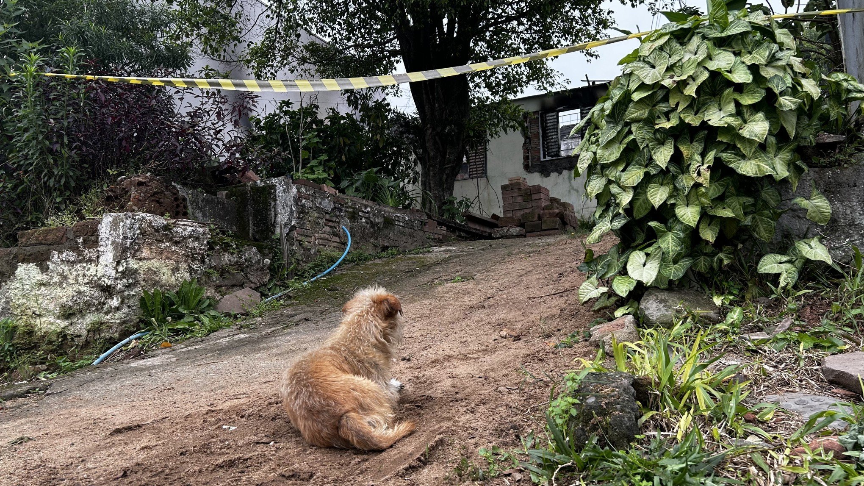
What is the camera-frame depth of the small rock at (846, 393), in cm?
272.9
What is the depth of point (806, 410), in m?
2.647
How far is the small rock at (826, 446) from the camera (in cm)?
226.0
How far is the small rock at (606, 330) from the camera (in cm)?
362.9
